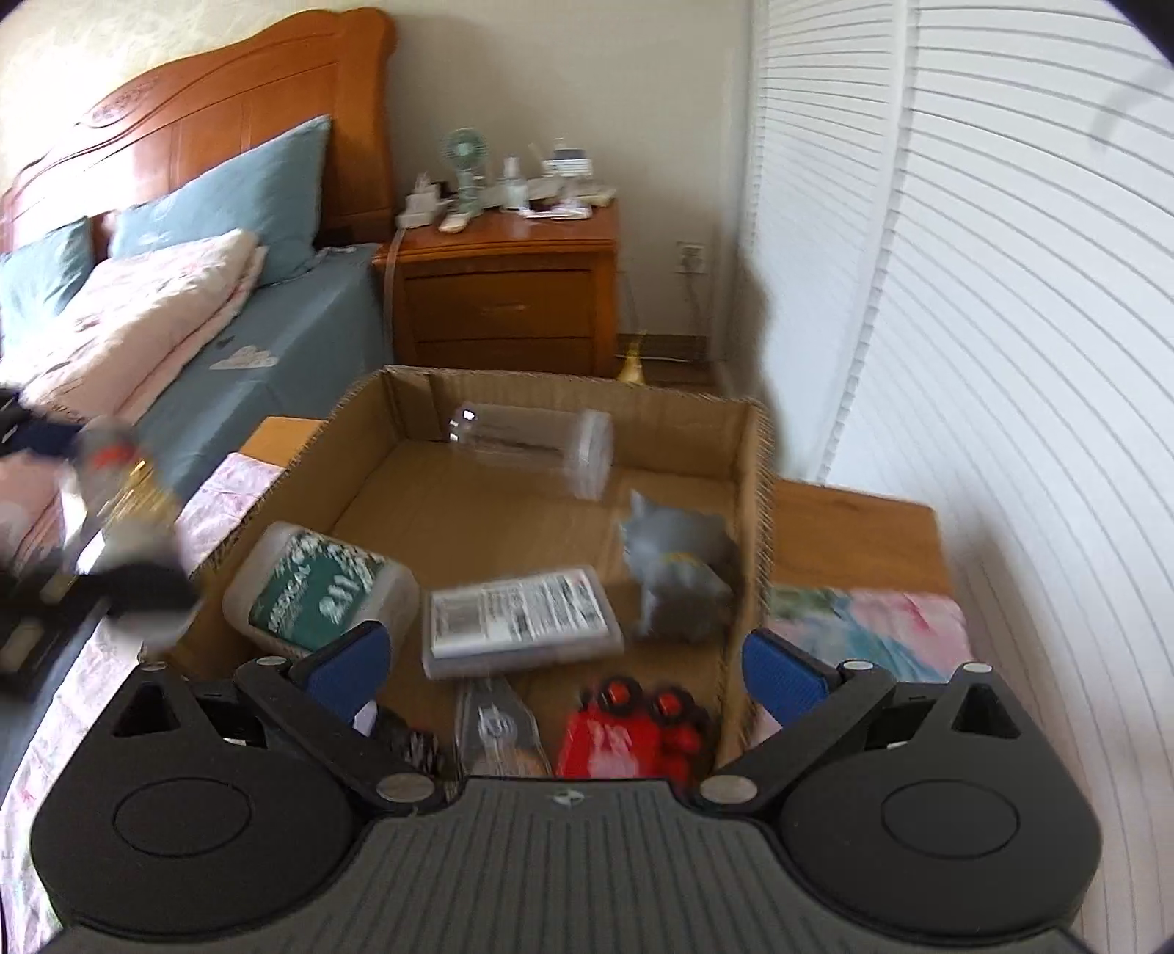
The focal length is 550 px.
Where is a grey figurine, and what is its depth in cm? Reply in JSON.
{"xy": [682, 555], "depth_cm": 23.5}
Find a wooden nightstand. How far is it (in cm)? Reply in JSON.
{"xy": [515, 293], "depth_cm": 99.1}
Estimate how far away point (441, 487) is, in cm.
34.4
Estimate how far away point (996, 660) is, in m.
0.33
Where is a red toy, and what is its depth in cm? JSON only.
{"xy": [621, 733], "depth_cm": 19.4}
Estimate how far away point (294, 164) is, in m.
0.87
